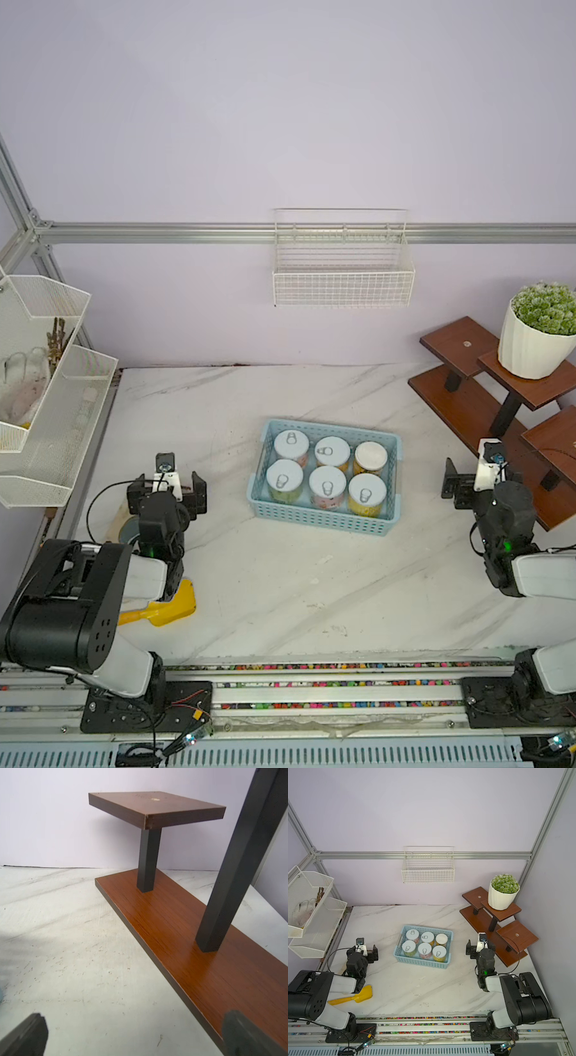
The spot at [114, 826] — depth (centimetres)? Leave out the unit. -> 40.1
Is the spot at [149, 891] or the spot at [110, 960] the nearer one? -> spot at [110, 960]
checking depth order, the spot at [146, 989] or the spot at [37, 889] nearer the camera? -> spot at [146, 989]
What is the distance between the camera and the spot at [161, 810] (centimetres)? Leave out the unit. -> 23.0
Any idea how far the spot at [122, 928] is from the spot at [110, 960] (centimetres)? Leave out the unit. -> 6.5
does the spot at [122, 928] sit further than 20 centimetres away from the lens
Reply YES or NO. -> YES
